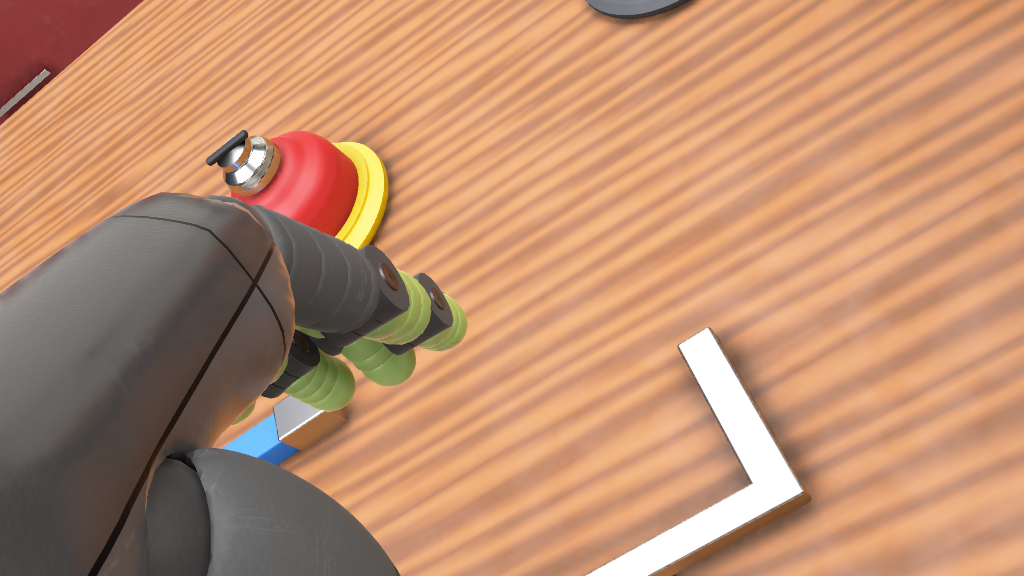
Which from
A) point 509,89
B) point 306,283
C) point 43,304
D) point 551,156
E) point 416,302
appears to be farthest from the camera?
point 509,89

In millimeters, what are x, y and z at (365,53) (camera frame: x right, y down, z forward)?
(-121, -194, 743)

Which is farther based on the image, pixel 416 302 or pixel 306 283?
pixel 416 302

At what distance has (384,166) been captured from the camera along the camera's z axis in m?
0.662

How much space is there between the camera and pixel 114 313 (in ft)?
0.331

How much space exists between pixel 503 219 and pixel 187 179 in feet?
1.193

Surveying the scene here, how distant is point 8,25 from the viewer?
2631 millimetres

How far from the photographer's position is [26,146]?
39.73 inches

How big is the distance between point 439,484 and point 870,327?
0.250m

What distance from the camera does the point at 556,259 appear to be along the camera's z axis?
546 mm

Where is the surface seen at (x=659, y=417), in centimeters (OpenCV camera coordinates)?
(7.6, 6.7, 46.6)

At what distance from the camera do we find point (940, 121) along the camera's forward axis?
455 mm

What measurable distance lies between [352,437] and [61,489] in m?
0.500

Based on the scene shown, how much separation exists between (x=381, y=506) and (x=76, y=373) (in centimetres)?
46.1

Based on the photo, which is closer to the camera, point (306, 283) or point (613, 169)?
point (306, 283)

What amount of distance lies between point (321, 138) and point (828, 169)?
0.346 metres

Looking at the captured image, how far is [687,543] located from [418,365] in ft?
0.718

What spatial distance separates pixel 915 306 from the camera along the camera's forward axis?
422 mm

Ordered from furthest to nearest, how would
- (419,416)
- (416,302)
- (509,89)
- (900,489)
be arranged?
1. (509,89)
2. (419,416)
3. (900,489)
4. (416,302)

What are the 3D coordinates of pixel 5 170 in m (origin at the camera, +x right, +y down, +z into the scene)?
(-0.570, -0.132, 1.011)

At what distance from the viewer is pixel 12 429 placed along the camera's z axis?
0.080 m

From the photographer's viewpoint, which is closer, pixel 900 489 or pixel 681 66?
pixel 900 489

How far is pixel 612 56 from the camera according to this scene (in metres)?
0.595
